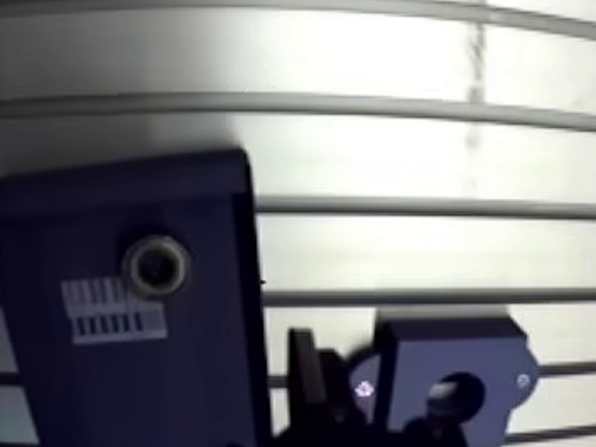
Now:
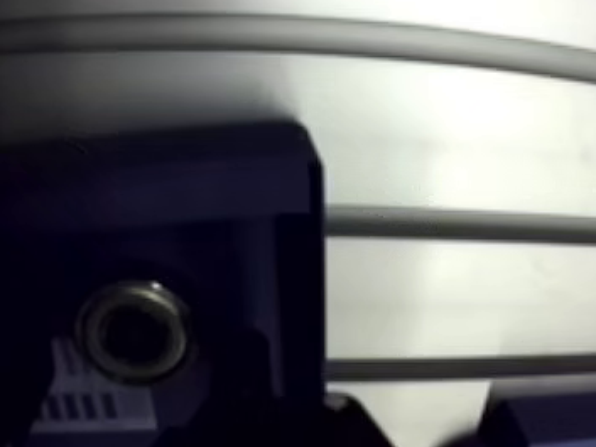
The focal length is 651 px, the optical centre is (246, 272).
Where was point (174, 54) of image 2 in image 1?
[177, 114]
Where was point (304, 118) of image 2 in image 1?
[245, 147]
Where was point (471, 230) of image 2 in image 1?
[350, 209]
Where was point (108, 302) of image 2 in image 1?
[141, 249]
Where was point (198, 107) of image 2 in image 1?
[190, 142]
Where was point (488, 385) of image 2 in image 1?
[375, 310]
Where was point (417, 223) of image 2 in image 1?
[316, 206]
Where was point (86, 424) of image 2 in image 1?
[123, 335]
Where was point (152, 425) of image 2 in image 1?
[164, 333]
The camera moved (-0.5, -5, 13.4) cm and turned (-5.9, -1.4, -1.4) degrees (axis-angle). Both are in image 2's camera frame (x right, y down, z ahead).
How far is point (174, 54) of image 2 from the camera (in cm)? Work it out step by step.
Same point in image 1: (177, 114)
Lens distortion: too large to triangulate
Estimated depth ~ 15.4 cm
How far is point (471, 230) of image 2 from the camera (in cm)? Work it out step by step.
Same point in image 1: (350, 209)
Lens distortion: too large to triangulate
Estimated depth ~ 18.1 cm
